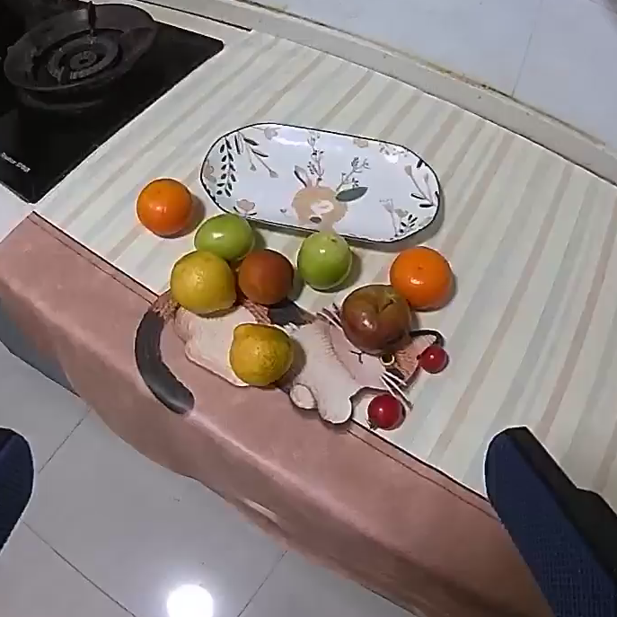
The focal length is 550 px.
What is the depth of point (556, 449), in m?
0.462
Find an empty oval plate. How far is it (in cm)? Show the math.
Pixel: (321, 181)
Edges: (201, 161), (444, 206)
Size in pixels = sqrt((444 - 201)^2 + (206 - 161)^2) = 247 px
True size: about 29.0 cm
Depth = focal length * true size / size in pixels = 550 * 29.0 / 247 = 64.6 cm
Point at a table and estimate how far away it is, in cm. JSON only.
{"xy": [568, 235], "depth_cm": 60.2}
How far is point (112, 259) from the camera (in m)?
0.610
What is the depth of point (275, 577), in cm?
108.4
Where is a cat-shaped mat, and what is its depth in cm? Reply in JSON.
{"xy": [326, 379], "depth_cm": 51.9}
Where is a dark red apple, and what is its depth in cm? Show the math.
Pixel: (375, 316)
Edges: (350, 292), (400, 342)
Size in pixels = sqrt((400 - 350)^2 + (342 - 292)^2) = 71 px
True size: about 6.7 cm
Depth = focal length * true size / size in pixels = 550 * 6.7 / 71 = 51.9 cm
